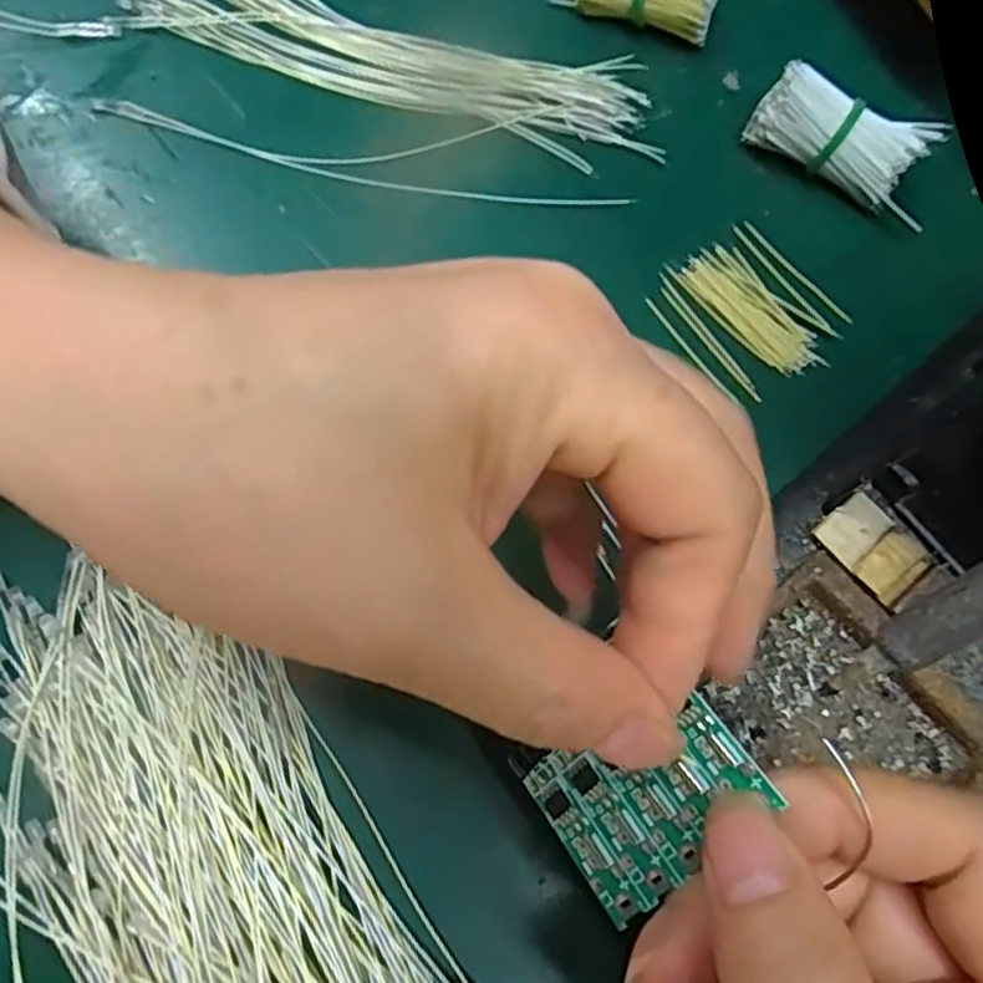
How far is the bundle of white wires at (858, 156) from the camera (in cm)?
24.0
